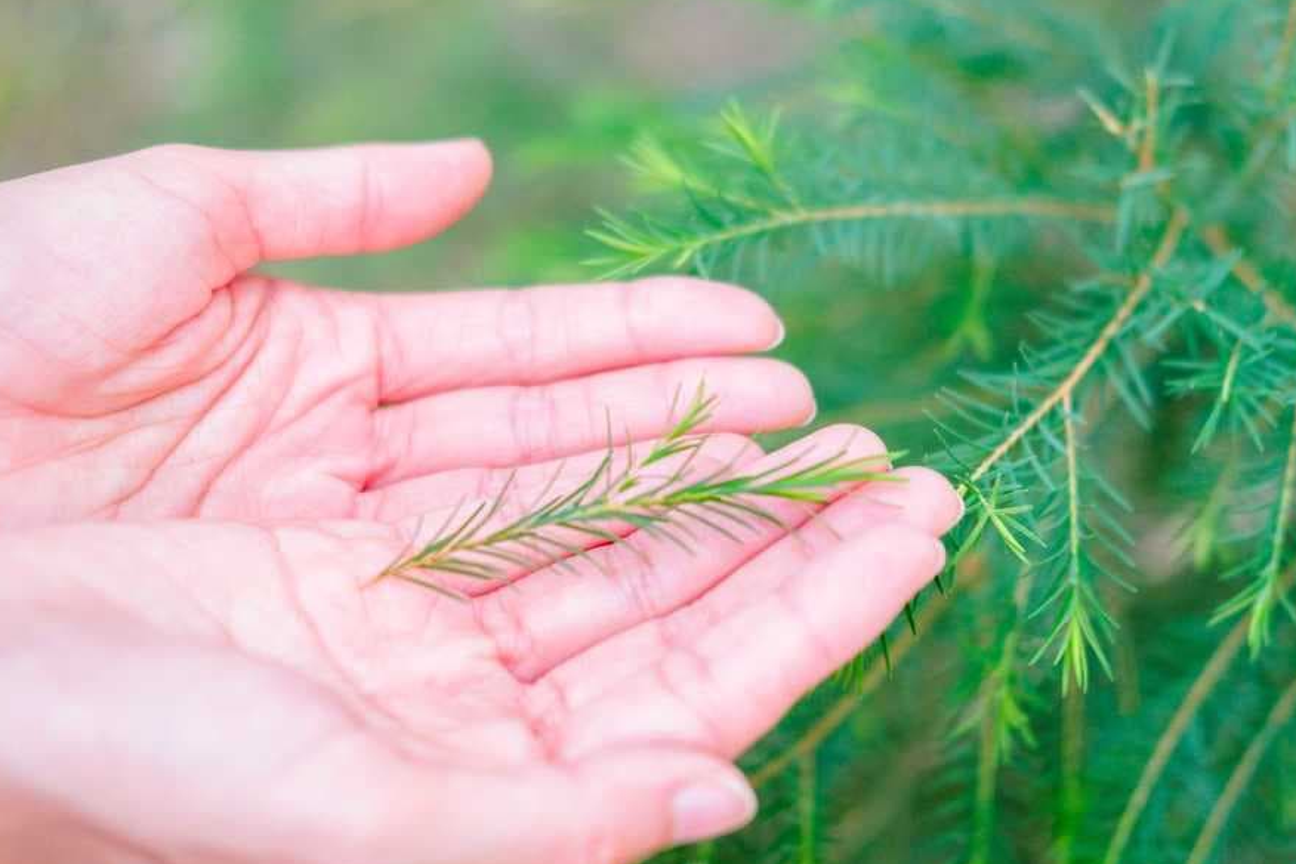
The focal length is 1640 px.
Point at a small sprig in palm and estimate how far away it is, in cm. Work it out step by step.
Location: (623, 506)
Endpoints: (382, 570), (886, 456)
Apparent size = sqrt((886 - 382)^2 + (570 - 456)^2) = 517 px
Physical size: about 8.1 cm
Depth = focal length * physical size / apparent size = 1640 * 8.1 / 517 = 25.7 cm
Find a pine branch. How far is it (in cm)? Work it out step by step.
Location: (700, 241)
Endpoints: (596, 241), (1111, 209)
Apparent size = sqrt((1111 - 596)^2 + (241 - 209)^2) = 516 px
Physical size: about 8.7 cm
Depth = focal length * physical size / apparent size = 1640 * 8.7 / 516 = 27.7 cm
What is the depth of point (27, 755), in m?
0.232
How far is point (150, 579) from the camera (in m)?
0.262
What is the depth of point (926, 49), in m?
0.346
